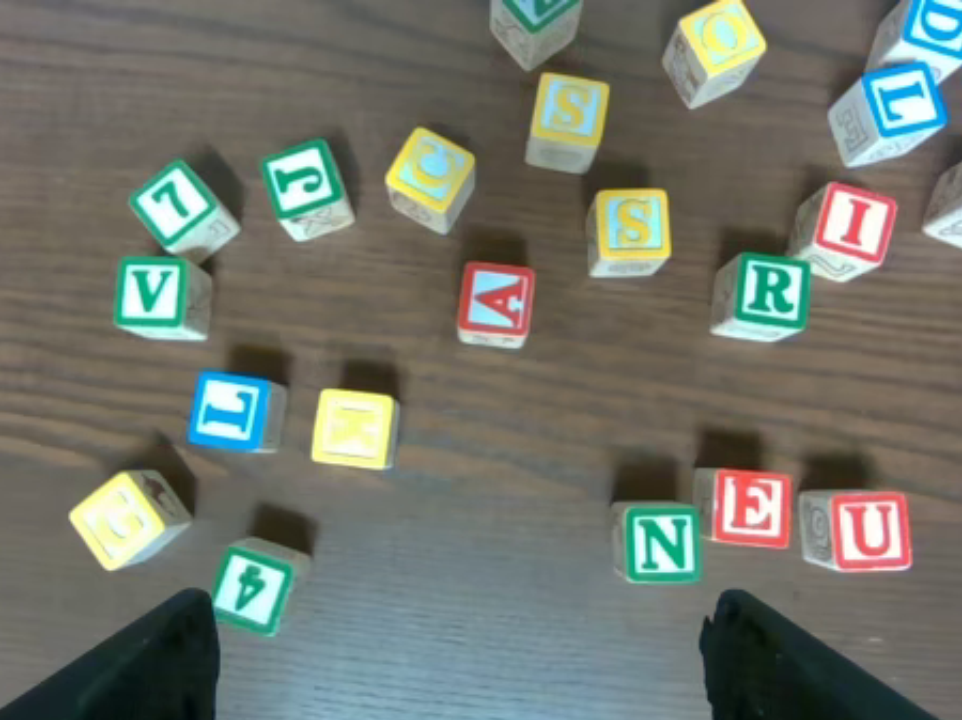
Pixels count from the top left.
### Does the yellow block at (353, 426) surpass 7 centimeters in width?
no

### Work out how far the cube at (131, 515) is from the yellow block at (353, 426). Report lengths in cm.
around 9.8 centimeters

